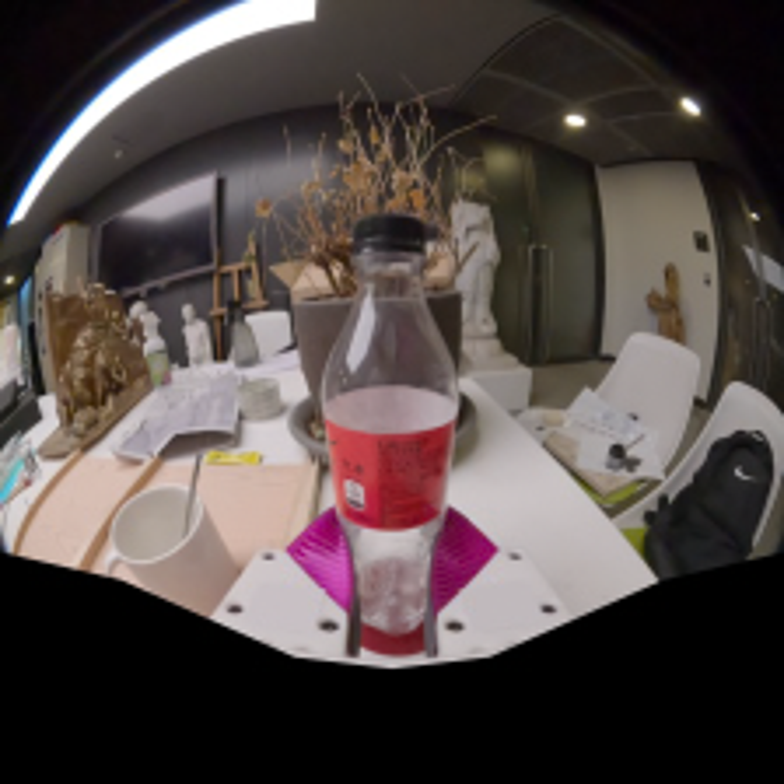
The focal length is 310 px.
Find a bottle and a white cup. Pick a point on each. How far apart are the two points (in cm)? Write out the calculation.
Bottle: at (390, 397), depth: about 9.0 cm
White cup: at (197, 568), depth: about 13.9 cm
Difference across the image: about 16.9 cm
Depth difference = 13.9 - 9.0 = 4.9 cm
Distance = sqrt(difference across the image^2 + depth difference^2) = sqrt(16.9^2 + 4.9^2) = 17.6 cm
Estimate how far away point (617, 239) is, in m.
2.436
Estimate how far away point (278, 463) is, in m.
0.375
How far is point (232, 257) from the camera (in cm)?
200.6
